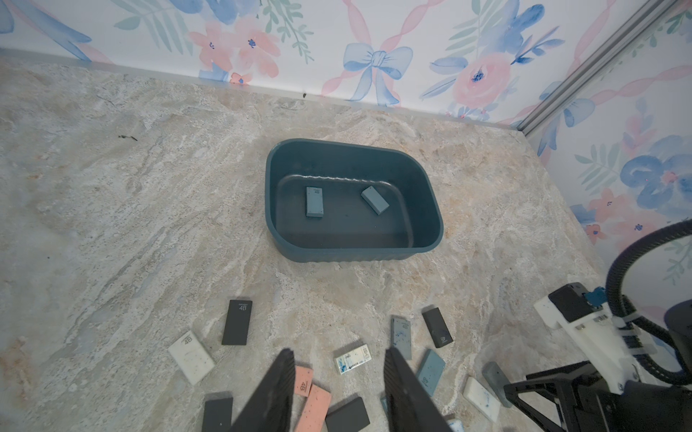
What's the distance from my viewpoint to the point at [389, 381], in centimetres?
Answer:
9 centimetres
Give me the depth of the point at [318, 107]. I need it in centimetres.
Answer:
48 centimetres
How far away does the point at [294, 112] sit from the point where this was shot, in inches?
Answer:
18 inches
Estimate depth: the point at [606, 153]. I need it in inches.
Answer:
22 inches
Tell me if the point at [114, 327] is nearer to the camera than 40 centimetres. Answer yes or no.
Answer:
Yes
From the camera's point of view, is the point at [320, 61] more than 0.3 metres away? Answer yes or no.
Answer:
Yes
